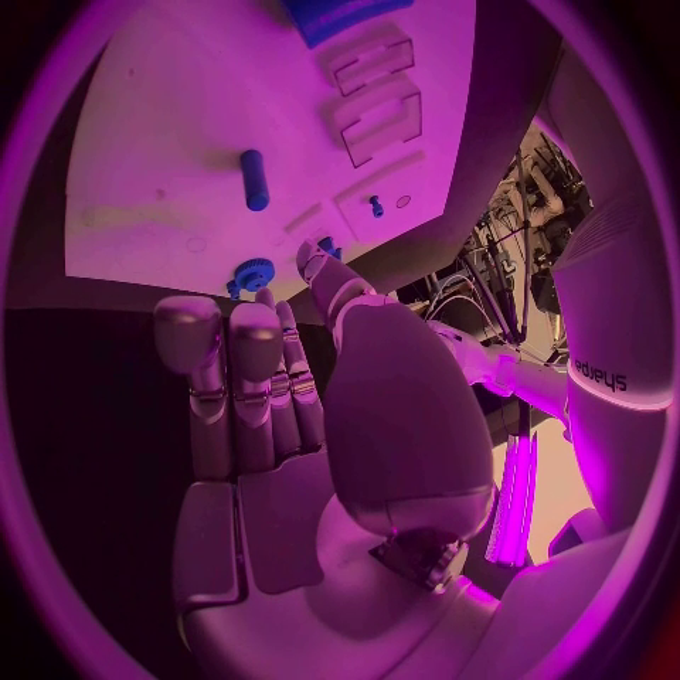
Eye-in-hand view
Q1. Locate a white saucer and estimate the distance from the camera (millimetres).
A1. The camera can't see the white saucer from here.

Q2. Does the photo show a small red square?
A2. no

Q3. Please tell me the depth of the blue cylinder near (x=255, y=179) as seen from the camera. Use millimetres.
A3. It's roughly 103 millimeters from the lens.

